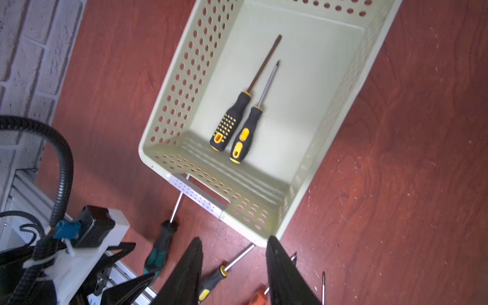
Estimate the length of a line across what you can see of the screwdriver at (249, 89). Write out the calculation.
Actual size: about 19.3 cm
Edge pixels: (214, 149), (281, 35)
Size in the image = sqrt((281 - 214)^2 + (149 - 35)^2) = 132 px
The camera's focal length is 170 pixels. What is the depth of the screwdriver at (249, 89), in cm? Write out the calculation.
Depth = focal length * actual size / size in the image = 170 * 19.3 / 132 = 24.9 cm
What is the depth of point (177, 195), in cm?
31.5
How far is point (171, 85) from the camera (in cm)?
24.6
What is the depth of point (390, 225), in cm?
21.3
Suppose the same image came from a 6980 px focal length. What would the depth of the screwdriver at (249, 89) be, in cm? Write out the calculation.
Depth = focal length * actual size / size in the image = 6980 * 19.3 / 132 = 1020.6 cm
